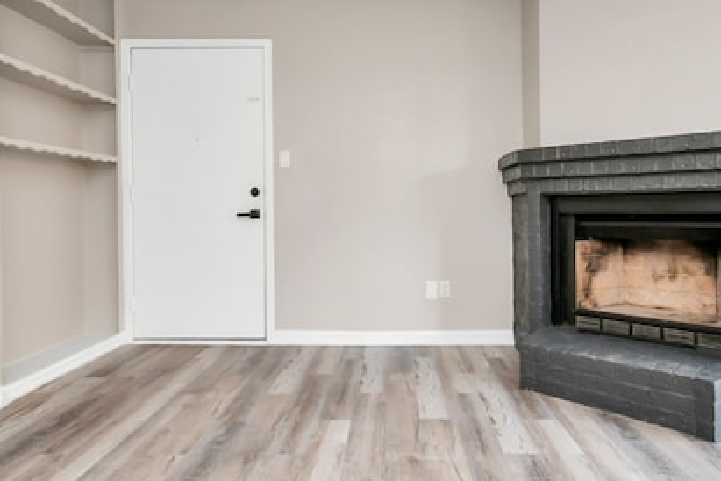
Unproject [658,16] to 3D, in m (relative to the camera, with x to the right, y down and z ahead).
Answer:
(1.46, -1.09, 2.52)

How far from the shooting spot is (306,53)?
11.7ft

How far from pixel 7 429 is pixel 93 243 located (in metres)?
1.56

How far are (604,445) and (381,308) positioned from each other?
1.78 metres

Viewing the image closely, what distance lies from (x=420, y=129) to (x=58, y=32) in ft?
7.59

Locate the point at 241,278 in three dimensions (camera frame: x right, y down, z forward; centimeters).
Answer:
(-79, 24, 370)

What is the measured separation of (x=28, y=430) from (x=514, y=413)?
2.06 m

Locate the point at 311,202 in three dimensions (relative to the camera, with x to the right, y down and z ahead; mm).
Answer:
(-320, -258, 3633)

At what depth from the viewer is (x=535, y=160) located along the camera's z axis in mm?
2875

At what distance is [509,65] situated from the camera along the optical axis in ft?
11.4

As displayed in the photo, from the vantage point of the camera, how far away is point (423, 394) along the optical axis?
2.70 metres

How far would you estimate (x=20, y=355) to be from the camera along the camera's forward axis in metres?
3.13

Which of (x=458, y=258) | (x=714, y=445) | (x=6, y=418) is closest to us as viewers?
(x=714, y=445)

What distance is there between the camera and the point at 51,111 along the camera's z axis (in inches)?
131

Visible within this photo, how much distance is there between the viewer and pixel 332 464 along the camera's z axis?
6.59ft

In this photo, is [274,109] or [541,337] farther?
[274,109]

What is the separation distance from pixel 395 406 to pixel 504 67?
7.39ft

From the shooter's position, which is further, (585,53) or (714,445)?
(585,53)

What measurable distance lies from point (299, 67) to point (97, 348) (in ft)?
7.15

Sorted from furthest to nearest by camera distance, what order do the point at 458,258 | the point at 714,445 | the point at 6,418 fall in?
the point at 458,258
the point at 6,418
the point at 714,445

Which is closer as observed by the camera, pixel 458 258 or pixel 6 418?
pixel 6 418

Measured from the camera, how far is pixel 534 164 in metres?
2.90

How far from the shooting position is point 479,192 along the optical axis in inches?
140
